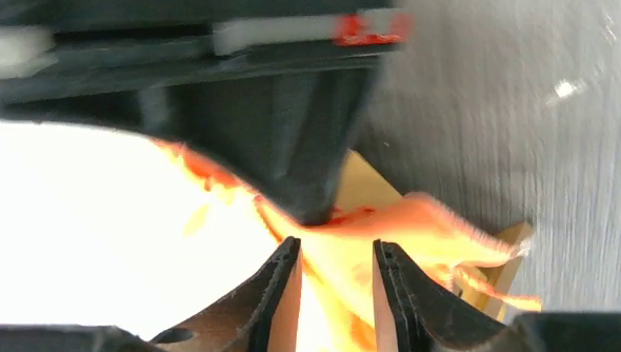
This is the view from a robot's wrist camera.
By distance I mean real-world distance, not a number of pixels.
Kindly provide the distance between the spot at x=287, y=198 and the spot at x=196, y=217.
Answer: About 0.117 meters apart.
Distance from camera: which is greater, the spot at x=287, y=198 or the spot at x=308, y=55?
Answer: I think the spot at x=287, y=198.
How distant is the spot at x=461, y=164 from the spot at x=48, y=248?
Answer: The distance is about 0.591 meters.
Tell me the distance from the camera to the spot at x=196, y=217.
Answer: Approximately 0.269 meters.
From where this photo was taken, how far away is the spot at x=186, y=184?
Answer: 0.267 meters, roughly.
